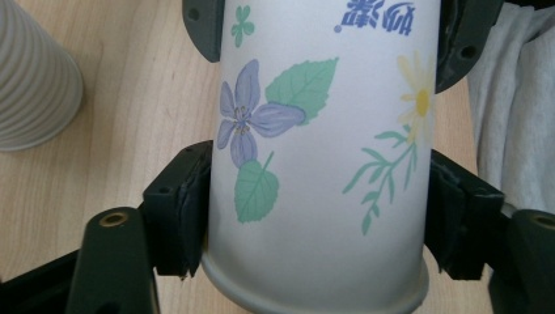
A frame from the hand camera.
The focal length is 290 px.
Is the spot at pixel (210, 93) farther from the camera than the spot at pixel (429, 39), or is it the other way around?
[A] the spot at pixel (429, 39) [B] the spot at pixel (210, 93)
B
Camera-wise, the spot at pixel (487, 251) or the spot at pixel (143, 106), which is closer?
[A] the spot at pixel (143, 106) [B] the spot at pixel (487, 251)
B
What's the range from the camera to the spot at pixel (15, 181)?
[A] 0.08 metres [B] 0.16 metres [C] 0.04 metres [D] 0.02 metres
B
